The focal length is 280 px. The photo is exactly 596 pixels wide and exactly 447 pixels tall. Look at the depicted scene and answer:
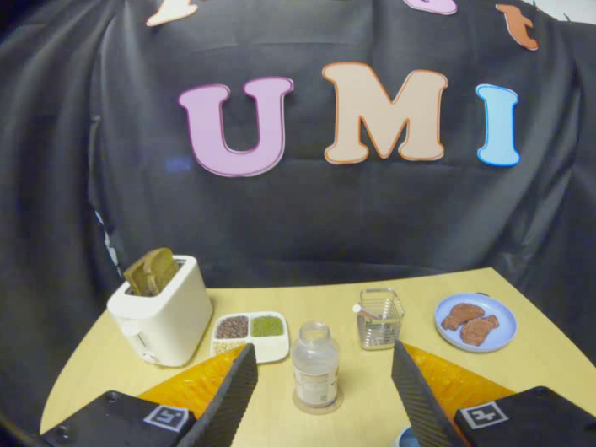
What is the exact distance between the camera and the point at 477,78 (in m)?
0.62

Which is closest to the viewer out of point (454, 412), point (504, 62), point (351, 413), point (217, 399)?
point (454, 412)

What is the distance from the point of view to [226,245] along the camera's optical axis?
792 mm

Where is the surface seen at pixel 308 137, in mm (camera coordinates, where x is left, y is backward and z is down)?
(-21, -697, -258)

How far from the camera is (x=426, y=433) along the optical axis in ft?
0.21

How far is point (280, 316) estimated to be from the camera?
544 mm

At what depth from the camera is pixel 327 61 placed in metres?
0.62

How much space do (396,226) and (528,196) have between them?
540 mm

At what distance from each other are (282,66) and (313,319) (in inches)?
28.52

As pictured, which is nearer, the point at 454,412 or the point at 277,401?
the point at 454,412

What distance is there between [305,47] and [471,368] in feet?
3.09

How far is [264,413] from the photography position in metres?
0.34

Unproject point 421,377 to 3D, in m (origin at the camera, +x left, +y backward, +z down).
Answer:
(-0.050, -0.090, 0.074)

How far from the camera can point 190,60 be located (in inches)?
23.93

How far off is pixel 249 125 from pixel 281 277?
51.3cm

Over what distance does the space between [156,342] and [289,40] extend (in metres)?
0.85

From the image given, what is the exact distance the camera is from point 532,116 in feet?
2.12

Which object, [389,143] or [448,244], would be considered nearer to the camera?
[389,143]

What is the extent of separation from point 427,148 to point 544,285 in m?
0.85

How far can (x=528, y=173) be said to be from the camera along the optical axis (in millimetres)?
696

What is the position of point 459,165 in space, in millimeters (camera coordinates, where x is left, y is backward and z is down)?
(-477, -717, -210)

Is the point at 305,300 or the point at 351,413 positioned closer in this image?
the point at 351,413

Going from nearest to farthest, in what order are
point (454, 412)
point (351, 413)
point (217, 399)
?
point (454, 412) → point (217, 399) → point (351, 413)
